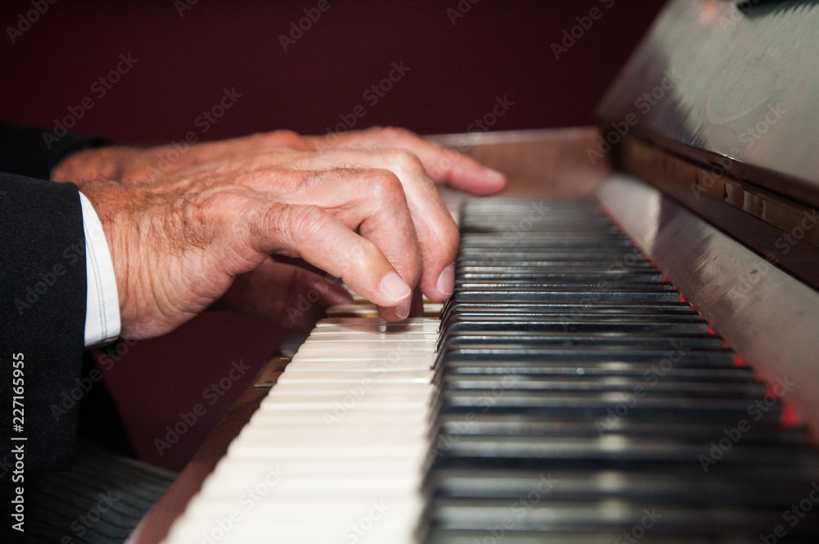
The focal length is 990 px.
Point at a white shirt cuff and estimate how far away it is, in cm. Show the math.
Position in the image: (99, 281)
Opposite edges: (81, 192), (106, 342)
Apparent size = √((106 - 81)² + (342 - 192)²) = 152 px
Physical size ≈ 5.8 cm
Depth = focal length · physical size / apparent size = 990 · 5.8 / 152 = 37.8 cm
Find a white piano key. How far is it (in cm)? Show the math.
Position in the image: (358, 377)
Opposite edges: (278, 378), (432, 375)
Apparent size = √((432 - 278)² + (378 - 375)²) = 154 px
Physical size ≈ 5.3 cm
Depth = focal length · physical size / apparent size = 990 · 5.3 / 154 = 34.1 cm
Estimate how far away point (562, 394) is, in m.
0.31
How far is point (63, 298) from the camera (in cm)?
35.5
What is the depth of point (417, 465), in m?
0.29
